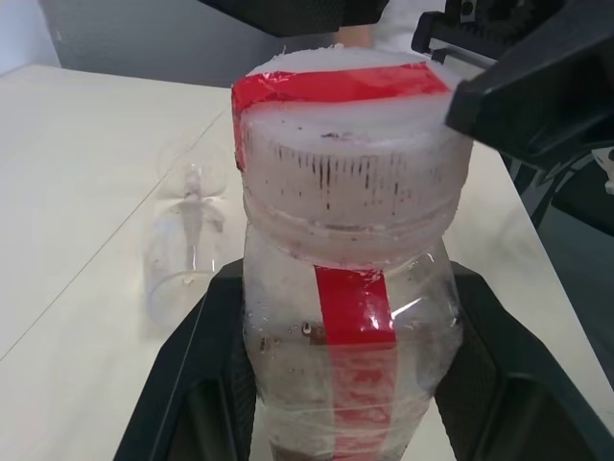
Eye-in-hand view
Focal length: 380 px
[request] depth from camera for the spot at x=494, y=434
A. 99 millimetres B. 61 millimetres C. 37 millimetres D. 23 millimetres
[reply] B. 61 millimetres
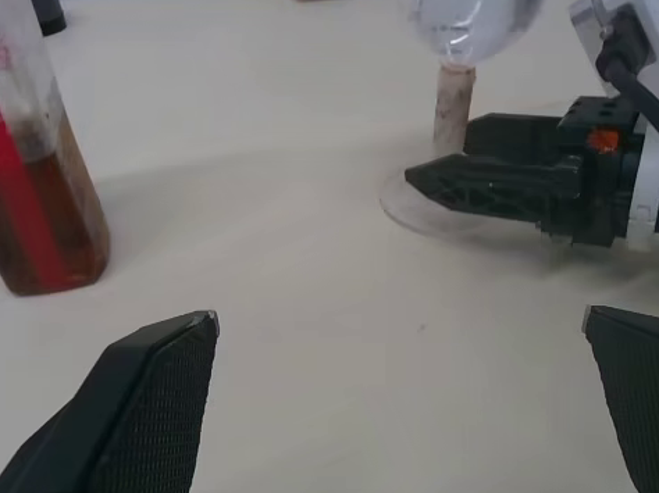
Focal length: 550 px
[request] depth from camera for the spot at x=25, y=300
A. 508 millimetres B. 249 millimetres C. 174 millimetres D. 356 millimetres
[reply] B. 249 millimetres
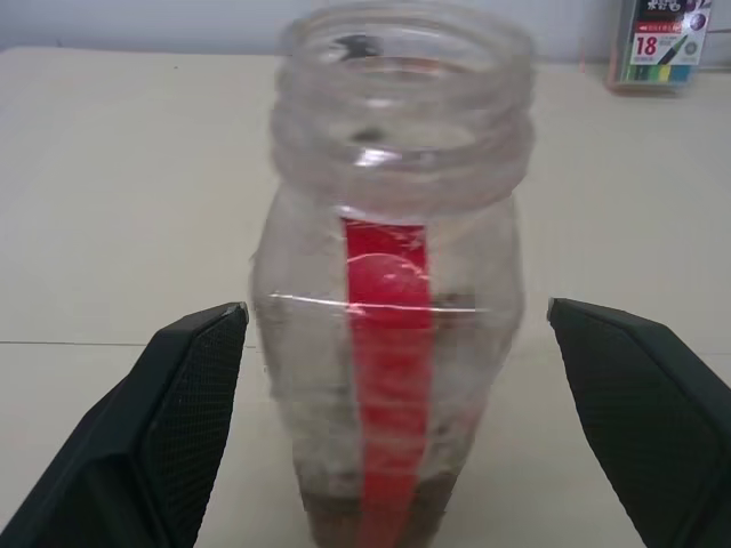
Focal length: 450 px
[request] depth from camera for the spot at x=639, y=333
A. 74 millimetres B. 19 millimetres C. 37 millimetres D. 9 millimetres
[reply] A. 74 millimetres
